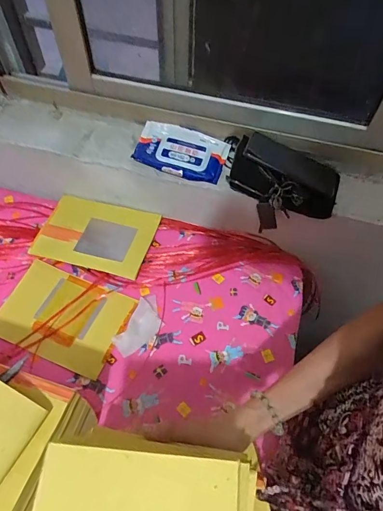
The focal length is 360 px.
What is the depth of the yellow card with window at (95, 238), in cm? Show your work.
Endpoints: (44, 223), (148, 248)
Physical size ≈ 22.0 cm
Size in pixels = √((148 − 44)² + (248 − 223)²) = 107 px
Depth = focal length × physical size / size in pixels = 360 × 22.0 / 107 = 74.0 cm
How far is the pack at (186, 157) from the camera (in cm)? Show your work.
Endpoints: (139, 138), (224, 165)
Physical size ≈ 16.8 cm
Size in pixels = √((224 − 139)² + (165 − 138)²) = 89 px
Depth = focal length × physical size / size in pixels = 360 × 16.8 / 89 = 68.0 cm
